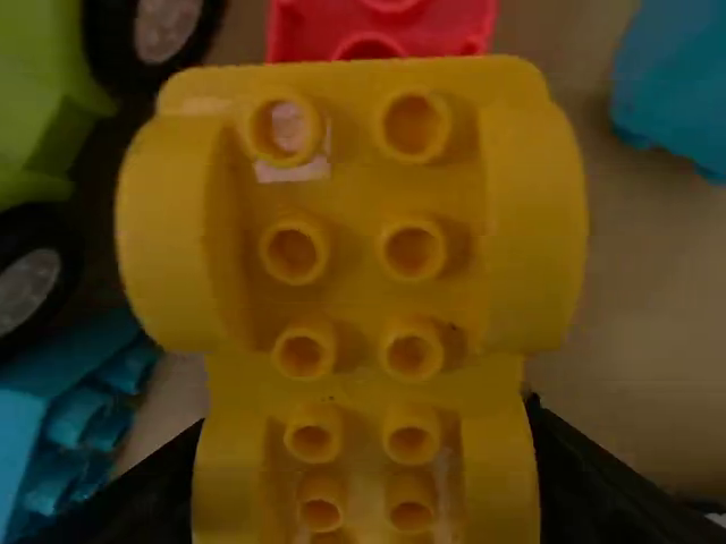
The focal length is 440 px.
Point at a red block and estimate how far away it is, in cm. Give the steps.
Pixel: (380, 23)
Edge pixels: (267, 31), (492, 31)
Size in the image = 492 − 267 = 225 px
Physical size ≈ 3.4 cm
Distance = focal length × physical size / size in the image = 440 × 3.4 / 225 = 6.6 cm
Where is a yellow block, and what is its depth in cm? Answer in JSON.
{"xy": [353, 227], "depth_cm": 5.9}
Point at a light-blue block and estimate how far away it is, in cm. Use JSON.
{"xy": [57, 421], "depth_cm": 7.4}
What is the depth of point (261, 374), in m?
0.068
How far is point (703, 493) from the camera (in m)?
0.104
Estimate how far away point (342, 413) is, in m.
0.069
